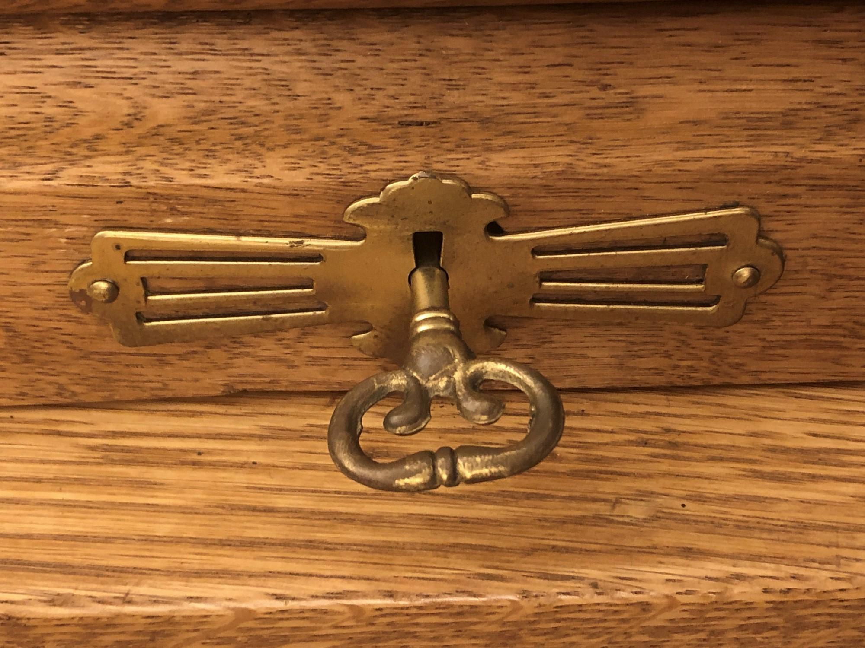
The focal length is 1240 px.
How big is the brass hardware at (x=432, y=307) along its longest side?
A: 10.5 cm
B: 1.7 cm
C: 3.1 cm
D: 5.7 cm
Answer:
A
